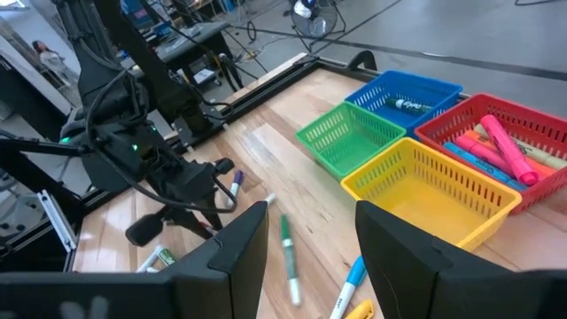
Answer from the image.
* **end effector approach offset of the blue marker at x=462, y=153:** 259 mm
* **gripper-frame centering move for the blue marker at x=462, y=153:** 223 mm right and 67 mm down
